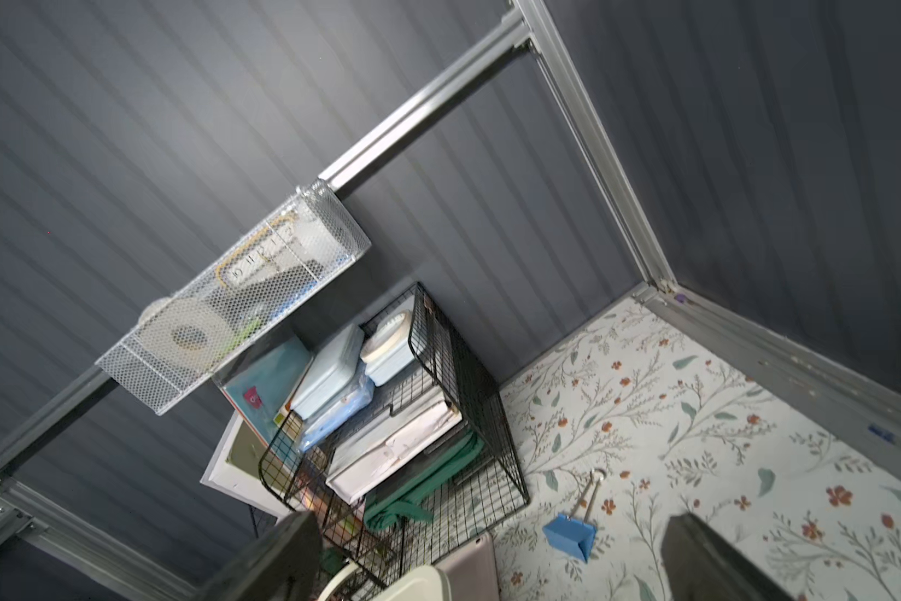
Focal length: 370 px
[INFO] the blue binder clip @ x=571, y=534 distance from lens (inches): 15.5
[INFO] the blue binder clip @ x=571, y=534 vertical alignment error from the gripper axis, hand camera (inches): 10.9 down
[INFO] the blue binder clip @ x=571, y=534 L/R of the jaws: right
